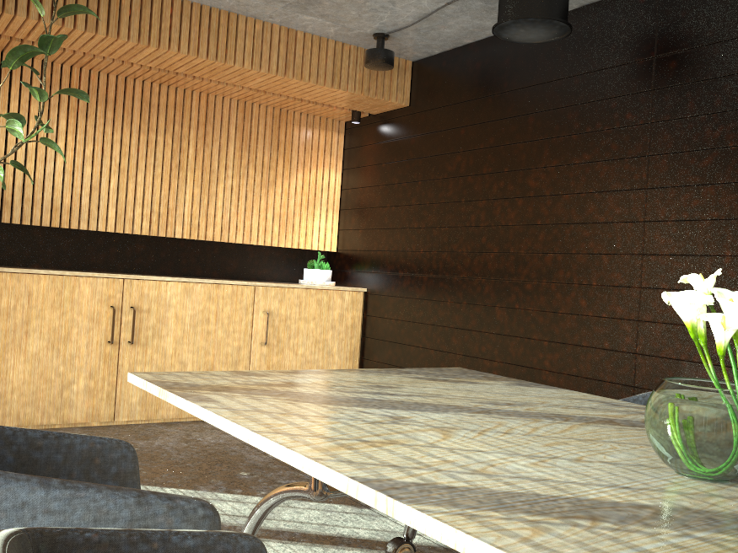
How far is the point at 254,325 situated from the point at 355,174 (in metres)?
2.05

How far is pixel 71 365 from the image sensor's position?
602 cm

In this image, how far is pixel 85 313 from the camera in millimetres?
6065

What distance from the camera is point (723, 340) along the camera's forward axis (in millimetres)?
1893

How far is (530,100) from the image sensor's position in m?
5.91

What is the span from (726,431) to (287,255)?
255 inches

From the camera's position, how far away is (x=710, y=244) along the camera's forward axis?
463 centimetres

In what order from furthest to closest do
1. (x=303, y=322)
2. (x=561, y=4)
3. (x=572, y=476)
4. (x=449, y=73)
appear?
(x=303, y=322) > (x=449, y=73) > (x=561, y=4) > (x=572, y=476)

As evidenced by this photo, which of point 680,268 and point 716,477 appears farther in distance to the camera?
point 680,268

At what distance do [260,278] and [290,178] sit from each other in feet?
3.61

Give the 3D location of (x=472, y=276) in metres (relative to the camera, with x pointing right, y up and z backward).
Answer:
(0.88, 0.00, -6.35)

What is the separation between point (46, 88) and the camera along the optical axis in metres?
6.39

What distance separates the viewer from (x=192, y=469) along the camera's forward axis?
508cm

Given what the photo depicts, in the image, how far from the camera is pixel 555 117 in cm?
570

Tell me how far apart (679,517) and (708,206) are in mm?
3525

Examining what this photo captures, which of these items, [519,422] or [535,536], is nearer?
[535,536]

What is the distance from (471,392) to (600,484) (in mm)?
1377

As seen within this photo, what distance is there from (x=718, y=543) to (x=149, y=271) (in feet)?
21.0

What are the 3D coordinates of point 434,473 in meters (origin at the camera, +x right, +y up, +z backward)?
(0.16, -0.47, -1.79)

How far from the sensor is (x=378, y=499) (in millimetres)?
1597

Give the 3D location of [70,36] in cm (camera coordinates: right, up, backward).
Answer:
(-227, 183, -562)

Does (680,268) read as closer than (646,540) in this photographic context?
No

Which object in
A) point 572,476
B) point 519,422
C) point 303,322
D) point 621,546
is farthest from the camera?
point 303,322
